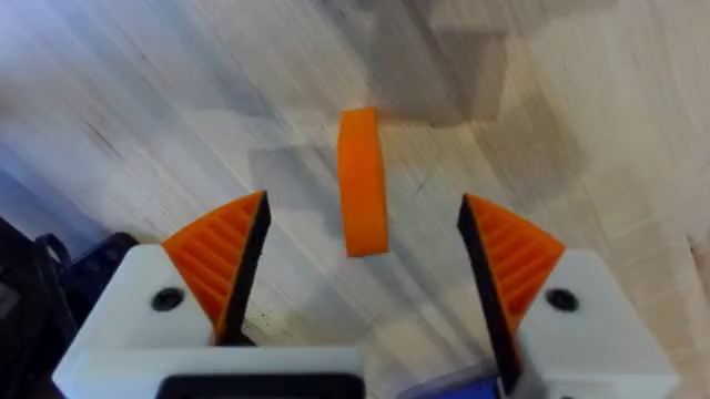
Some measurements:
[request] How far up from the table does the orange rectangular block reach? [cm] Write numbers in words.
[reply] nine centimetres
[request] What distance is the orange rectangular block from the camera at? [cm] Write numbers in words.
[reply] nineteen centimetres
